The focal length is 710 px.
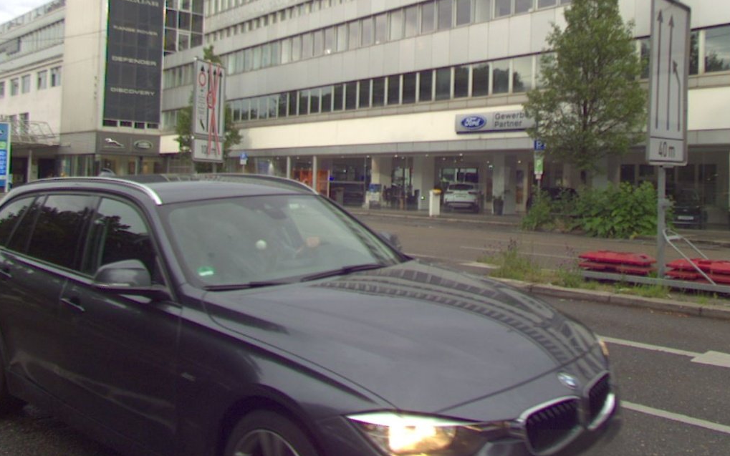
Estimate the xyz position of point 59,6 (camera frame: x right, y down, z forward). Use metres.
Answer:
(-28.53, -20.19, 65.78)

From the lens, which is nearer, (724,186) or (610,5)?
(610,5)

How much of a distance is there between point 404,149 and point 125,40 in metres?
33.4

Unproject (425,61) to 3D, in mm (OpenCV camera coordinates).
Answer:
(3096, -8211, 35677)

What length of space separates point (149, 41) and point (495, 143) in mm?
39359

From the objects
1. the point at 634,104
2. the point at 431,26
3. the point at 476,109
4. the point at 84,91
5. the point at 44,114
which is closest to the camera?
the point at 634,104

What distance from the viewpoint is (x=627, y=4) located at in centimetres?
2681

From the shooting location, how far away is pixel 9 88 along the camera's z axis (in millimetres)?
76256

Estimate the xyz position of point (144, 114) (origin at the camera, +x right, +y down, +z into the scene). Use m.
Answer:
(-18.80, -9.51, 60.81)

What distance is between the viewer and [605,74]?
23.7m

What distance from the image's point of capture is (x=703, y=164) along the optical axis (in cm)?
3382

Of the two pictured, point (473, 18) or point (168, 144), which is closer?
point (473, 18)

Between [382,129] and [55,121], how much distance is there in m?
40.4

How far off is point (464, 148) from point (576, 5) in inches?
405

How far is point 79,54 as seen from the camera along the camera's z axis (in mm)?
60863

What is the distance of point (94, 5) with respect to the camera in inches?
2310

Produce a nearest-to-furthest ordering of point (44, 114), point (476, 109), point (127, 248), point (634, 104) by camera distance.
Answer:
point (127, 248) → point (634, 104) → point (476, 109) → point (44, 114)

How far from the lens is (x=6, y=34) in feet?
254

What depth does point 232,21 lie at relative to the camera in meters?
59.8

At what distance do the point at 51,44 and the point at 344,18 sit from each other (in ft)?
127

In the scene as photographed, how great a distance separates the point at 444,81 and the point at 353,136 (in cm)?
616

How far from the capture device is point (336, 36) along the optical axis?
138 ft

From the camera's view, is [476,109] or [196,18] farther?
[196,18]
